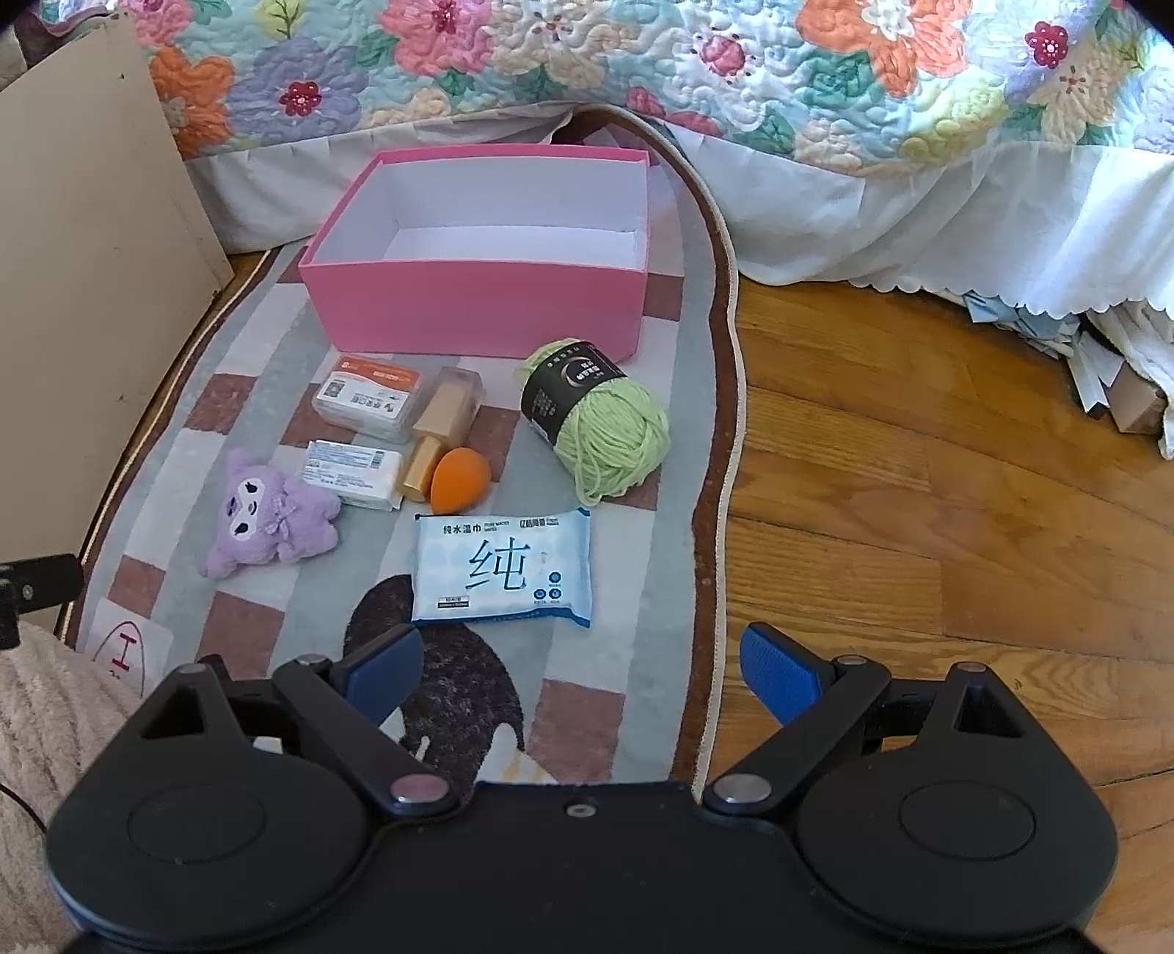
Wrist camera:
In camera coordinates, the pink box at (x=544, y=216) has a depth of 51 cm.
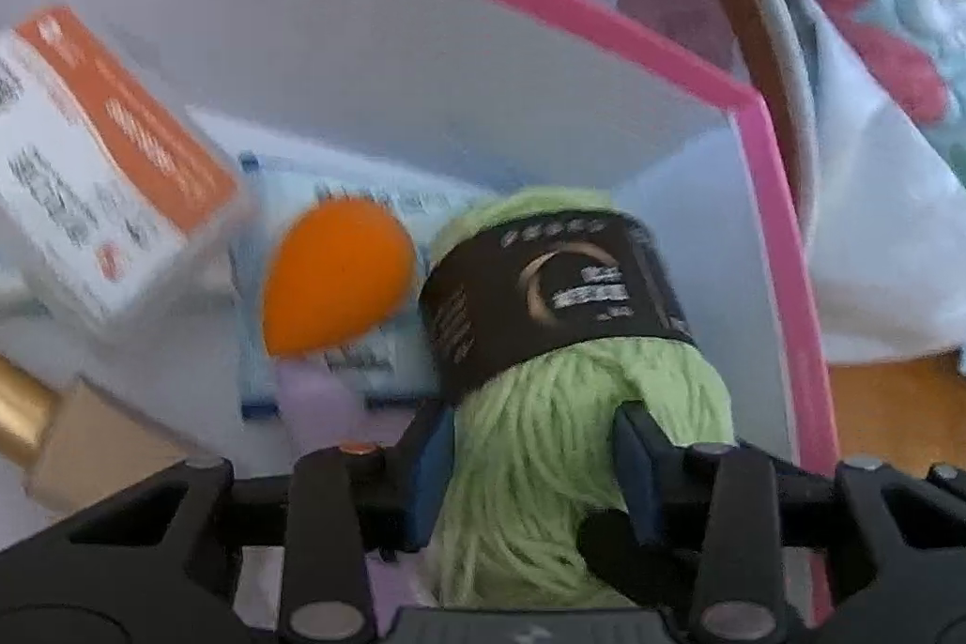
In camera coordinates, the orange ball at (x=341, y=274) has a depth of 18 cm.
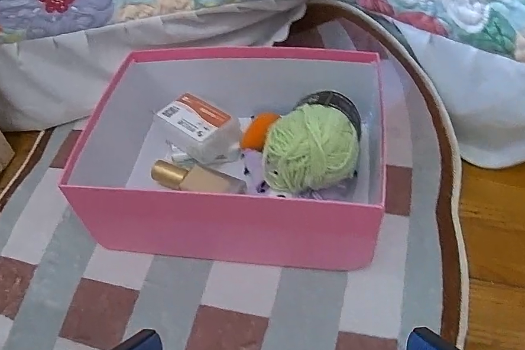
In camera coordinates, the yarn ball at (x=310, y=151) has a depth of 36 cm.
